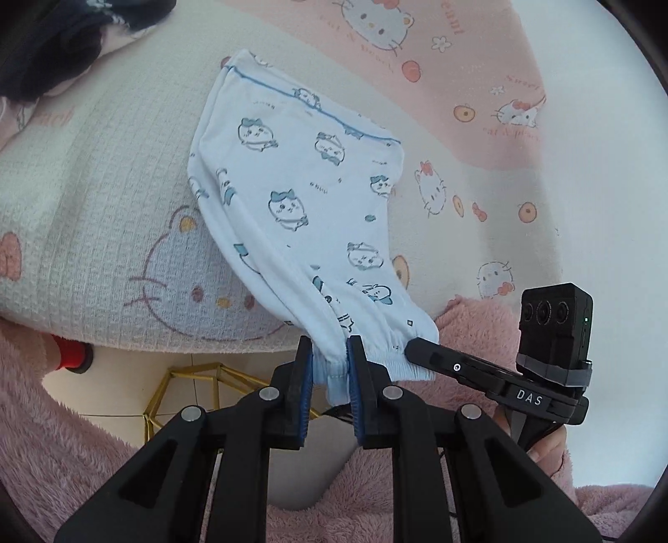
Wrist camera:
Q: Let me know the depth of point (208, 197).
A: roughly 17.0 centimetres
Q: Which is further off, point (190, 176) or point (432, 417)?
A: point (190, 176)
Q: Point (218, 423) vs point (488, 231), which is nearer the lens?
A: point (218, 423)
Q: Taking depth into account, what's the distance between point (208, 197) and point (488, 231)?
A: roughly 69.5 centimetres
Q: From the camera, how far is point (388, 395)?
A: roughly 7.8 centimetres
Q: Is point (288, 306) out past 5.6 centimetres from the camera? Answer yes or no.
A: yes
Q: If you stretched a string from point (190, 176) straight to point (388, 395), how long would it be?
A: roughly 19.7 centimetres
